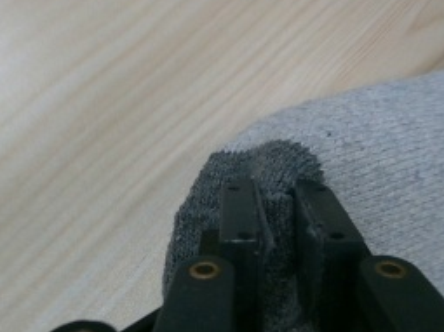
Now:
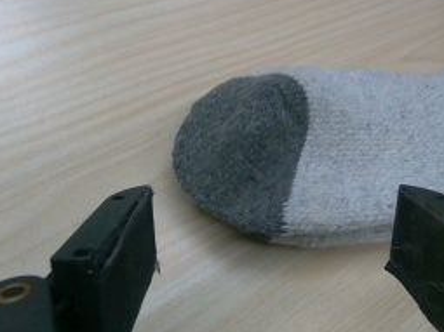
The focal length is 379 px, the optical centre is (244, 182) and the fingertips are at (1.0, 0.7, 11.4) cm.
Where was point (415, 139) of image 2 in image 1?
out of view
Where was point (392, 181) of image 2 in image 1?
out of view
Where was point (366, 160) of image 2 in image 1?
[420, 227]
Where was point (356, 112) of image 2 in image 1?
[397, 160]
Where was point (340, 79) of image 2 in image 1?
[361, 107]
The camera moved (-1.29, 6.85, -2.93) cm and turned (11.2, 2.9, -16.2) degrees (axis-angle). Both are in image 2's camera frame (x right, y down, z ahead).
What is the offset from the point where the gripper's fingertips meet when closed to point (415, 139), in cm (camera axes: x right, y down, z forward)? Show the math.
In image 1: out of view, so can't triangulate
Depth by eye ≈ 18.0 cm
Right of the camera = (x - centre x) · depth / focal length = (415 - 244) · 18.0 / 379 = 8.1 cm
Down from the camera = (y - centre y) · depth / focal length = (139 - 182) · 18.0 / 379 = -2.0 cm
Offset = (right, down, depth) - fingertips = (8.1, -2.0, 18.0) - (1.0, 0.7, 11.4) = (7.1, -2.7, 6.6) cm
Would closing now pinch that exact spot? no
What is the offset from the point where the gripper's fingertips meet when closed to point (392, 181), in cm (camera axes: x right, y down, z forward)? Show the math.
In image 1: out of view, so can't triangulate
Depth by eye ≈ 16.8 cm
Right of the camera = (x - centre x) · depth / focal length = (392 - 244) · 16.8 / 379 = 6.6 cm
Down from the camera = (y - centre y) · depth / focal length = (181 - 182) · 16.8 / 379 = 0.0 cm
Offset = (right, down, depth) - fingertips = (6.6, 0.0, 16.8) - (1.0, 0.7, 11.4) = (5.6, -0.7, 5.4) cm
Would closing now pinch that exact spot? no
